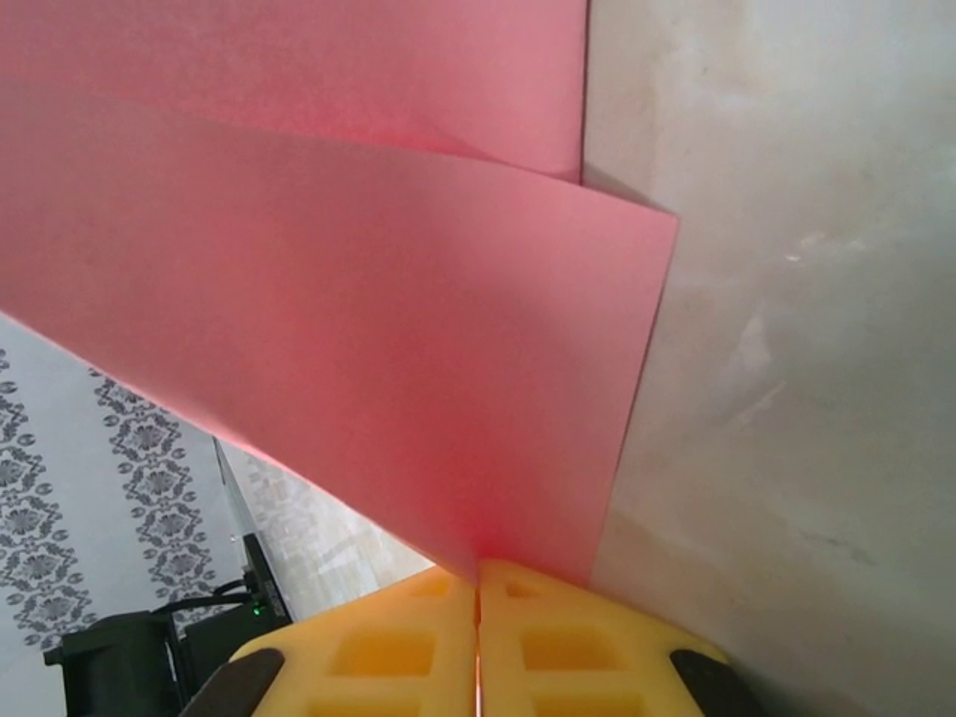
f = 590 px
**Report fingertip-to-pink paper located at (416, 327) range.
(A) 0.027 meters (B) 0.016 meters (C) 0.009 meters (D) 0.045 meters**
D

